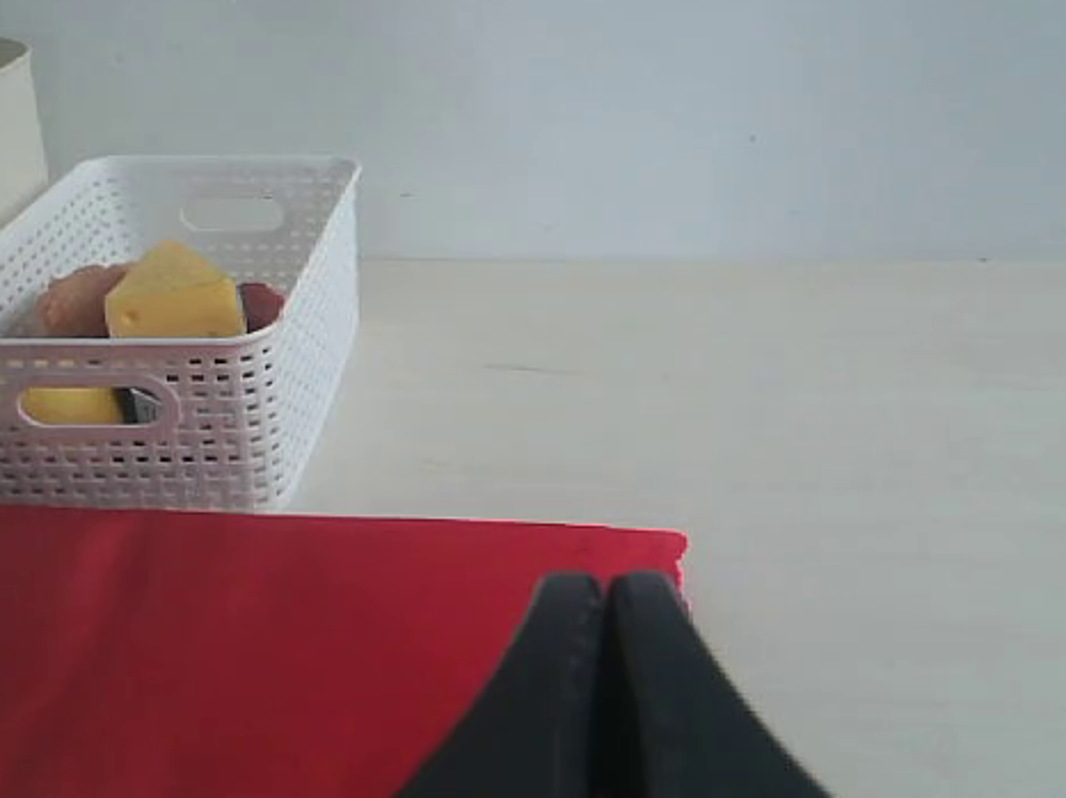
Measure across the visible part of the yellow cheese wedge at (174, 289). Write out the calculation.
True size ≈ 4.9 cm
Edge pixels: (113, 289), (236, 289)
Size in the image = 236 − 113 = 123 px
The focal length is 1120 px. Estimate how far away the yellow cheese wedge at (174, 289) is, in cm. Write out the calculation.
Depth = focal length × true size ÷ size in the image = 1120 × 4.9 ÷ 123 = 44.6 cm
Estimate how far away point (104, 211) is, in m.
0.60
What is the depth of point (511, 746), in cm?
8.2
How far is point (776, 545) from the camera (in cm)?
45.7
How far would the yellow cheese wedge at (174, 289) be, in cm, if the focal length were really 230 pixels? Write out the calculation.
Depth = focal length × true size ÷ size in the image = 230 × 4.9 ÷ 123 = 9.2 cm
